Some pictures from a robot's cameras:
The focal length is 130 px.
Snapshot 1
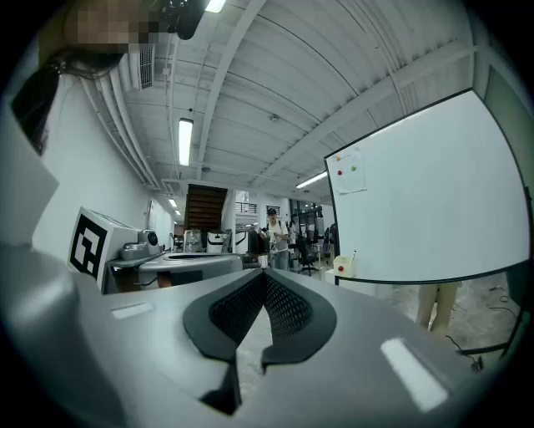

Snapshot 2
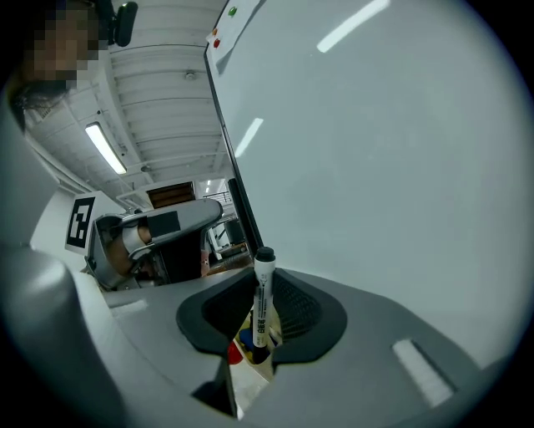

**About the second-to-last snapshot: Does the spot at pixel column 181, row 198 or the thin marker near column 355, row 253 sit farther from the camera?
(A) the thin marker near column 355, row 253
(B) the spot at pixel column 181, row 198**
B

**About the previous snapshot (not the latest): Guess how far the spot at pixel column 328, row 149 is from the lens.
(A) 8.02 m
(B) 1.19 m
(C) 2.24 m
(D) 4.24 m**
C

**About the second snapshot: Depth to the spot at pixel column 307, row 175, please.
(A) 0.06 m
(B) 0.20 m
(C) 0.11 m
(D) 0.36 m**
C

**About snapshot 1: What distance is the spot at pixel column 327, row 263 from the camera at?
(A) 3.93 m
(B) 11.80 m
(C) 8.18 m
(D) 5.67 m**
A

